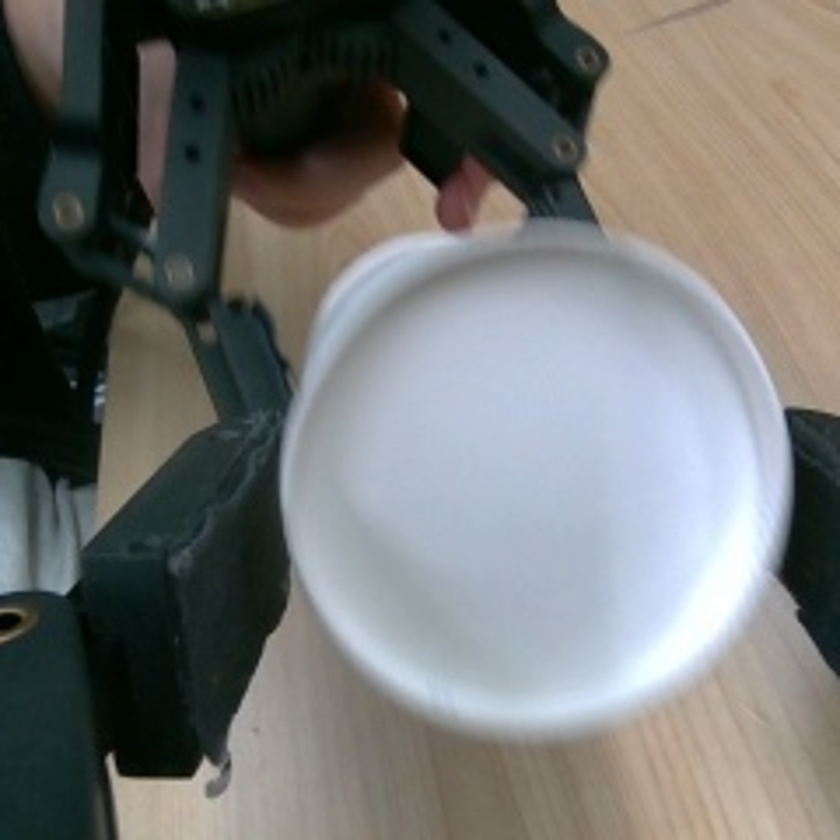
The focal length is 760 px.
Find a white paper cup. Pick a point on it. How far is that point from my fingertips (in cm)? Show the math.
Where the fingertips would meet: pixel (527, 463), depth ~ 11.2 cm
White paper cup: pixel (537, 481), depth ~ 8.6 cm
Forward = object depth - fingertip depth = 8.6 - 11.2 = -2.6 cm
Right of the fingertips ~ -0.1 cm
Down from the fingertips ~ 0.0 cm
Straight-line distance = sqrt(forward**2 + right**2 + down**2) = sqrt((-2.6)**2 + (-0.1)**2 + 0.0**2) = 2.6 cm
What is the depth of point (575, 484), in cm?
8.6
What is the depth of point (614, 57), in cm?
41.0
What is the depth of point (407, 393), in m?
0.086
